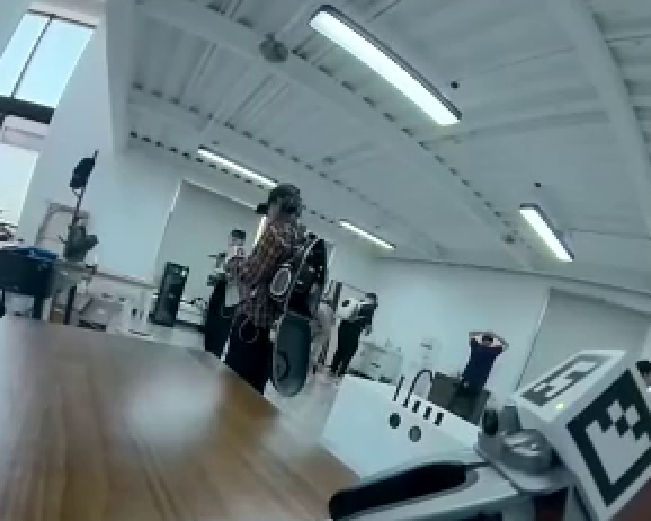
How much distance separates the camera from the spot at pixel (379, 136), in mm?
~3179 millimeters.

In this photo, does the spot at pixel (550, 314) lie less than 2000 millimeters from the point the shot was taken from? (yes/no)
No.

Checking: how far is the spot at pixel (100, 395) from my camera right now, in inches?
~17 inches.

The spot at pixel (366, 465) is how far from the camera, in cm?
~214 centimeters.

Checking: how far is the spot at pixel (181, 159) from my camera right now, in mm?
~5507 millimeters.

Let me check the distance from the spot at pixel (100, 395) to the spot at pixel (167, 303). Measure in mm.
~4915 millimeters.

